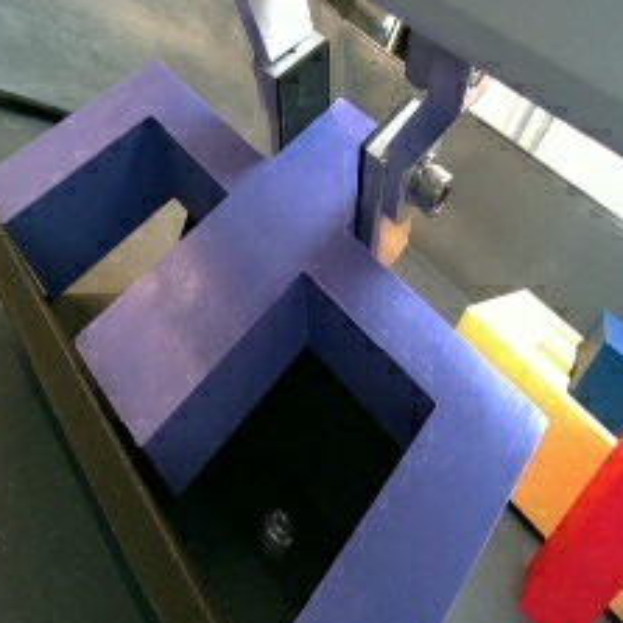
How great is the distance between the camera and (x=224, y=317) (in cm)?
11.0

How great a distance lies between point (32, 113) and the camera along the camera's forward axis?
0.259 metres

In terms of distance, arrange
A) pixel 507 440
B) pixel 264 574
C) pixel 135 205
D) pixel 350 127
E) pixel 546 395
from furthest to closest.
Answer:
pixel 546 395, pixel 135 205, pixel 350 127, pixel 264 574, pixel 507 440

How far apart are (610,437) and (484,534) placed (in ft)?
0.536

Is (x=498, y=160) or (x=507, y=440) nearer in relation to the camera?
(x=507, y=440)

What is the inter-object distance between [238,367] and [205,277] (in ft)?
0.065

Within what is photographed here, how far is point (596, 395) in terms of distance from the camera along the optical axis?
0.722 feet

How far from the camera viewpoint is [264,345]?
4.64 inches

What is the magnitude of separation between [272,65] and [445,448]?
0.092 metres

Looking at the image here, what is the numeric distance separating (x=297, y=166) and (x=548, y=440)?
172mm

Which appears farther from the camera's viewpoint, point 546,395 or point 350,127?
point 546,395

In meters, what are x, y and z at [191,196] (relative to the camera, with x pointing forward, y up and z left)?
(0.156, 0.031, 0.043)

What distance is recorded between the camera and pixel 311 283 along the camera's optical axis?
0.117 meters

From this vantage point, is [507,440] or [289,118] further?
[289,118]

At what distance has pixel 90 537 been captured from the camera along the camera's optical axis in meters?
0.110

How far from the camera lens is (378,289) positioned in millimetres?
113

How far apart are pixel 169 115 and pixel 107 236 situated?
4.3 cm

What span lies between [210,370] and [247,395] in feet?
0.069

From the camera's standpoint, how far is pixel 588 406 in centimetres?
22.3

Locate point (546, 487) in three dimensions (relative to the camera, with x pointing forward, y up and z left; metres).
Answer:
(0.221, -0.068, -0.120)

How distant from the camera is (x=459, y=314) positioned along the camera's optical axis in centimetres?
45.8

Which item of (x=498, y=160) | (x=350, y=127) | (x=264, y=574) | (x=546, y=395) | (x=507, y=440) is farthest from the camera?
(x=498, y=160)

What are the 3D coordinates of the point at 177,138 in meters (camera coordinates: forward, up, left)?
(0.141, 0.042, 0.043)
